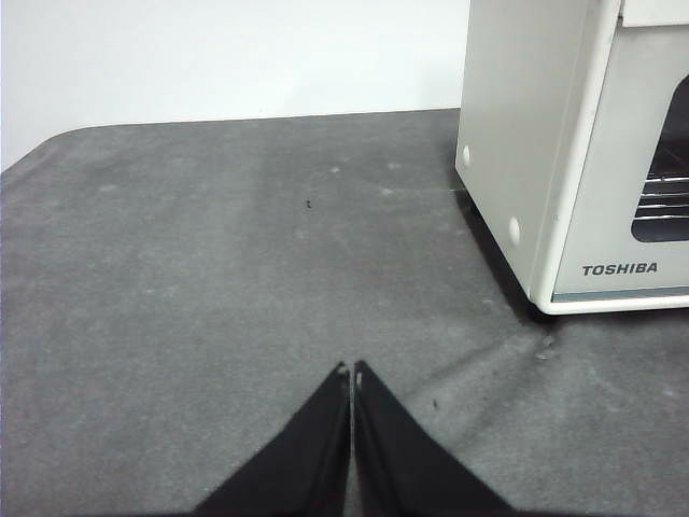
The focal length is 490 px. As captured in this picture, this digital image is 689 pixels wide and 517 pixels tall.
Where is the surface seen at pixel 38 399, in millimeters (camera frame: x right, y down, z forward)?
(-174, 78, 272)

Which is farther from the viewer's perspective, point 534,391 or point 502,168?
point 502,168

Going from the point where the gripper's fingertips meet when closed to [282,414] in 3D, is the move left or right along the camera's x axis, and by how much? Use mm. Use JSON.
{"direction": "left", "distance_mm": 37}

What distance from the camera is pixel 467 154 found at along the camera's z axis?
0.404m

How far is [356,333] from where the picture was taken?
309 mm

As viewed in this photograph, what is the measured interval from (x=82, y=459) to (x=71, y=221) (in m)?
0.277

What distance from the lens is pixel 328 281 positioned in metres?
0.356

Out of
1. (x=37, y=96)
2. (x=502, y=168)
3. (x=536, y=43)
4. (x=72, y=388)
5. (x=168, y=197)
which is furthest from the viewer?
(x=37, y=96)

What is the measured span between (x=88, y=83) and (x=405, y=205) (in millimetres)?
477

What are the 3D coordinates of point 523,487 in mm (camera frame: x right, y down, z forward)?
(77, 102, 220)

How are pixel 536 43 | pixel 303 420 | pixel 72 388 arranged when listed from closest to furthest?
pixel 303 420 < pixel 536 43 < pixel 72 388

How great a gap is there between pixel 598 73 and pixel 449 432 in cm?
17.8

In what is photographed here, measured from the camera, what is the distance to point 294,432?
85 mm

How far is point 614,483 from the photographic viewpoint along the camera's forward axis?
22.1 cm

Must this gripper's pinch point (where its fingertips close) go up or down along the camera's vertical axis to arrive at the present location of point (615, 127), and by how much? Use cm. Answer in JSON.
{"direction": "up", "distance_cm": 8.6}

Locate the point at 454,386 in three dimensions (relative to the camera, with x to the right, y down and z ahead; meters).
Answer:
(0.056, 0.070, 0.270)

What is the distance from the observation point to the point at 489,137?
1.130ft

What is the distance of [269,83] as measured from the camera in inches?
26.06

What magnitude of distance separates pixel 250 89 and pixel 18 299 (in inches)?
16.52

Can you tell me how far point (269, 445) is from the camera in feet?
0.265

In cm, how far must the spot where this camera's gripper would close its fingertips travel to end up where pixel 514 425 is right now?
15.2

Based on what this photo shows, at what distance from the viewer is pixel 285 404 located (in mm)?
263

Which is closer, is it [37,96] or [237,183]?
[237,183]

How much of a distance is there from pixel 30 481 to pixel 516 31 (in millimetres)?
344

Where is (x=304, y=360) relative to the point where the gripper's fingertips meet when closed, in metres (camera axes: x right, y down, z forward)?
(-0.029, 0.033, 0.158)

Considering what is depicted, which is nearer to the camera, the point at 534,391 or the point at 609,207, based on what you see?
the point at 609,207

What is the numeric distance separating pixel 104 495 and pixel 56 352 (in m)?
0.118
